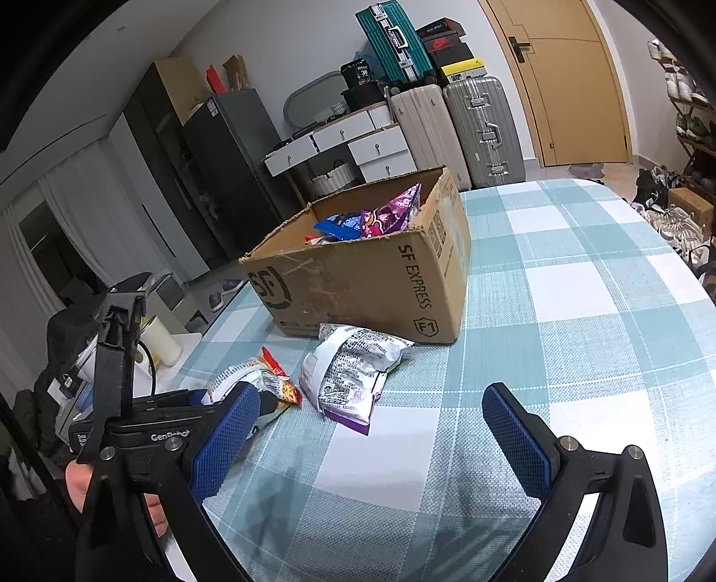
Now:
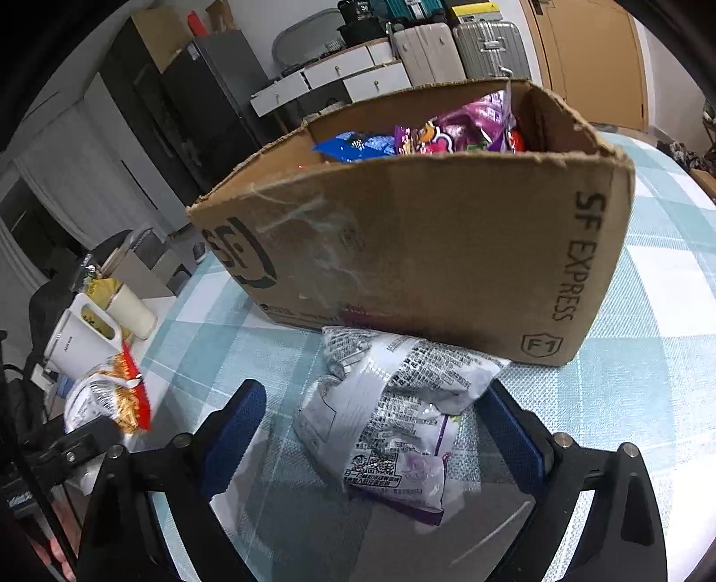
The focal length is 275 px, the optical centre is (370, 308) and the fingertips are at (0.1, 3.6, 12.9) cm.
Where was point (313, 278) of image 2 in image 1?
[310, 299]
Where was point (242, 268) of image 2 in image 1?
[271, 296]
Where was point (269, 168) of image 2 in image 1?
[287, 236]
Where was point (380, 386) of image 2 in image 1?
[336, 347]
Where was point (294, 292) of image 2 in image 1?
[300, 309]
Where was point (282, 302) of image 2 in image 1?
[293, 318]
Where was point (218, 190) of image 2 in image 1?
[257, 250]
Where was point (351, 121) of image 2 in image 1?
[338, 205]
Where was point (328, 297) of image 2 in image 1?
[318, 310]
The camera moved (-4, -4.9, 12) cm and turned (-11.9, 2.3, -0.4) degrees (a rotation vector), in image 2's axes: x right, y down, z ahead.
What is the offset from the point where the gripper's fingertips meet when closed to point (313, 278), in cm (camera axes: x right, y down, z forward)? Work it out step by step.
Match in image 1: (310, 299)
Lens distortion: small
Corrected for the turn = (310, 299) rotated by (11.9, -2.3, 0.4) degrees = (297, 240)
Shift in y = 240 − 278 = -38 px
Pixels from centre = 240 − 308 = -68 px
Depth = (focal length × move down − pixels from centre × move ahead) ÷ shift = (275 × (-4.9) − (-68) × 12) ÷ (-38) = (-1347.5 − (-816)) ÷ (-38) = -531.5 ÷ (-38) = 14.0 cm
Right of the camera = (x − centre x) × depth ÷ focal length = (313 − 370) × 14.0 ÷ 275 = -2.9 cm
Down from the camera = (y − centre y) × depth ÷ focal length = (278 − 308) × 14.0 ÷ 275 = -1.5 cm
From the fingertips = (right, down, depth) − fingertips = (-2.9, -1.5, 14.0) − (0.1, 3.6, 12.9) = (-3.0, -5.1, 1.1) cm
Is that point where the fingertips would close? no
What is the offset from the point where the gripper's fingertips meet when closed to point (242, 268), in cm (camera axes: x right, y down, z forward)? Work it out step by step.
Match in image 1: (271, 296)
Lens distortion: small
Corrected for the turn = (271, 296) rotated by (11.9, -2.3, 0.4) degrees = (255, 236)
Shift in y = 236 − 268 = -32 px
Pixels from centre = 236 − 308 = -72 px
Depth = (focal length × move down − pixels from centre × move ahead) ÷ shift = (275 × (-4.9) − (-72) × 12) ÷ (-32) = (-1347.5 − (-864)) ÷ (-32) = -483.5 ÷ (-32) = 15.1 cm
Right of the camera ≈ -7.7 cm
Down from the camera ≈ -2.4 cm
From the fingertips = (right, down, depth) − fingertips = (-7.7, -2.4, 15.1) − (0.1, 3.6, 12.9) = (-7.8, -6.0, 2.2) cm
Is that point where the fingertips would close? no
